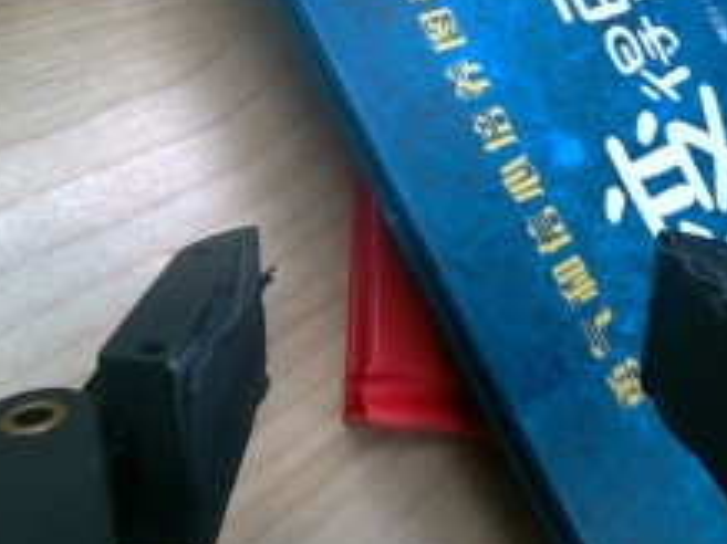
**Can you tell how far pixel (117, 4) is from the camera? A rough figure will do. Tell me briefly.**
130 millimeters.

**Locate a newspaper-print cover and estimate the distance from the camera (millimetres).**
I can't see the newspaper-print cover here.

**At which pixel can you see a blue cover, and how far away, in millimetres?**
(678, 74), 139 millimeters

